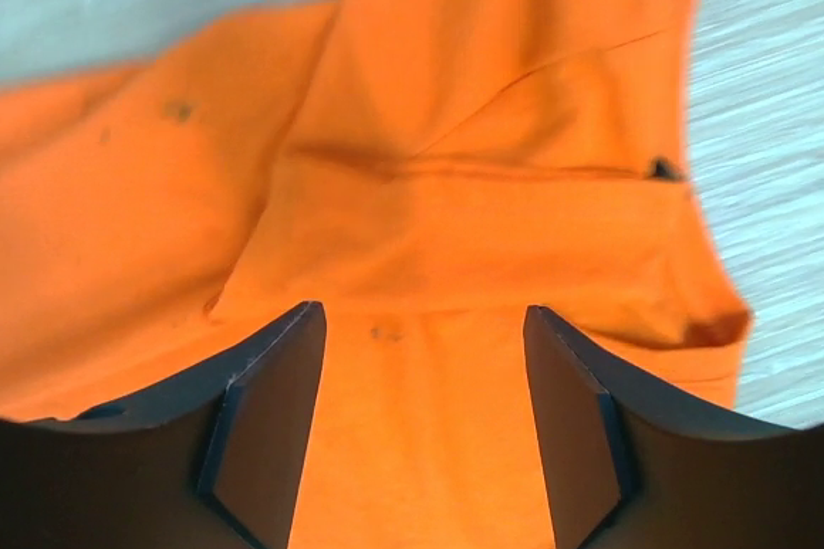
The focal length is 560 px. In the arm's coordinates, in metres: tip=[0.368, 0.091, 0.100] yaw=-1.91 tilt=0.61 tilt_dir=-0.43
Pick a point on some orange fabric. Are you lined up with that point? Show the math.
Orange fabric: at (418, 149)
Where the gripper would land if lowered vertically: (413, 254)
Error right in the picture: about 0.002 m
Error up in the picture: about 0.039 m
Picture right, in the arm's axes = (cos(yaw), sin(yaw)) = (cos(-1.91), sin(-1.91)) = (-0.333, -0.943)
Picture up, in the arm's axes = (-sin(yaw), cos(yaw)) = (0.943, -0.333)
Move = error right * picture right + error up * picture up = 0.002 * (-0.333, -0.943) + 0.039 * (0.943, -0.333) = (0.036, -0.015) m
Target = tip + move = (0.368, 0.091) + (0.036, -0.015) = (0.404, 0.076) m
Distance to move = sqrt(0.036^2 + (-0.015)^2) = 0.039 m
Lined up (within 0.02 m)? 0.039 >= 0.02, so no
